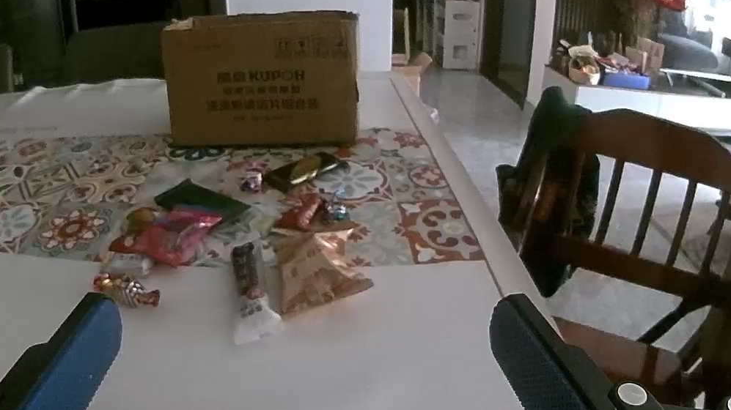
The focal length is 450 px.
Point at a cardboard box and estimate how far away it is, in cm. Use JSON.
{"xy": [248, 78], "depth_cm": 51.5}
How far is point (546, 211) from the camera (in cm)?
52.6
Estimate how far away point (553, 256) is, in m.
0.522
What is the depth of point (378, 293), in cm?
32.1
